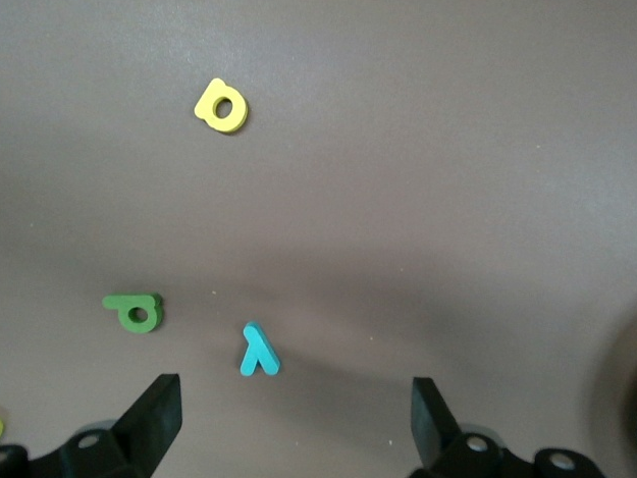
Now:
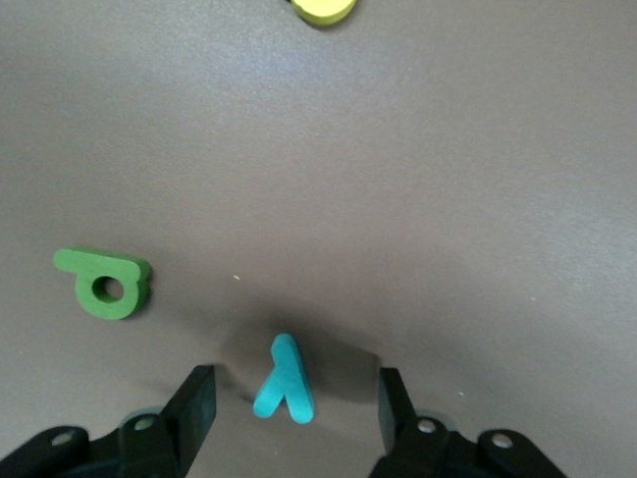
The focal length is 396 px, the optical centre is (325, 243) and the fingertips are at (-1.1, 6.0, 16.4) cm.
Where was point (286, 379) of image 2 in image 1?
[257, 350]
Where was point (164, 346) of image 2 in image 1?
[180, 343]
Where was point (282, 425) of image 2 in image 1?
[262, 378]
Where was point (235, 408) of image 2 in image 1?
[231, 374]
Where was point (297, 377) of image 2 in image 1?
[263, 347]
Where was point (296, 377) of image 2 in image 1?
[262, 347]
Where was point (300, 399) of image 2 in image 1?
[268, 359]
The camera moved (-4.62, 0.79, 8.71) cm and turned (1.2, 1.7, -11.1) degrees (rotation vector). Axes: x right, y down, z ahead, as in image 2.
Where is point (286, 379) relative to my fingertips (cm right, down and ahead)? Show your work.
Same point in image 1: (257, 350)
Lens distortion: small
With the camera's turn undone = (257, 350) rotated by (-1.2, -1.7, 11.1) degrees = (224, 343)
Disparity in x = 224 − 286 = -62 px
Pixels from centre = 224 − 325 = -101 px
Depth = (focal length × move right − pixels from centre × move ahead) / disparity = (396 × (-4.62) − (-101) × 8.71) / (-62) = (-1829.52 − (-879.71)) / (-62) = -949.81 / (-62) = 15.3 cm
Right of the camera = (x − centre x) × depth / focal length = (286 − 325) × 15.3 / 396 = -1.5 cm
Down from the camera = (y − centre y) × depth / focal length = (379 − 243) × 15.3 / 396 = 5.3 cm
From the fingertips = (right, down, depth) − fingertips = (-1.5, 5.3, 15.3) − (-1.1, 6.0, 16.4) = (-0.4, -0.7, -1.1) cm
If I closed now, would that point be between the fingertips? yes
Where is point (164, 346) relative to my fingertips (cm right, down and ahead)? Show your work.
Same point in image 1: (180, 343)
Lens distortion: small
With the camera's turn undone = (180, 343) rotated by (-1.2, -1.7, 11.1) degrees = (148, 322)
Disparity in y = 322 − 346 = -24 px
Pixels from centre = 322 − 243 = 79 px
Depth = (focal length × move down − pixels from centre × move ahead) / disparity = (396 × 0.79 − 79 × 8.71) / (-24) = (312.84 − 688.09) / (-24) = -375.25 / (-24) = 15.6 cm
Right of the camera = (x − centre x) × depth / focal length = (164 − 325) × 15.6 / 396 = -6.3 cm
Down from the camera = (y − centre y) × depth / focal length = (346 − 243) × 15.6 / 396 = 4.1 cm
From the fingertips = (right, down, depth) − fingertips = (-6.3, 4.1, 15.6) − (-1.1, 6.0, 16.4) = (-5.2, -1.9, -0.8) cm
If I closed now, would that point be between the fingertips? no
